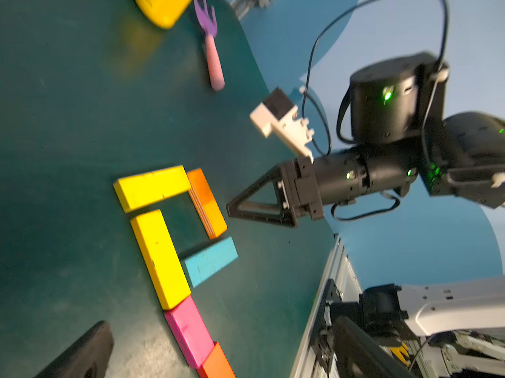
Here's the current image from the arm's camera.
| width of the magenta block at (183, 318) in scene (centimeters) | 3.0 |
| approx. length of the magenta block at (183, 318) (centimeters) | 5.9 |
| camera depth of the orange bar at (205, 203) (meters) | 0.282 |
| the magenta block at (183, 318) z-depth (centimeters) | 21.6 |
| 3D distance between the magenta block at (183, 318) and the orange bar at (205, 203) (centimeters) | 12.1 |
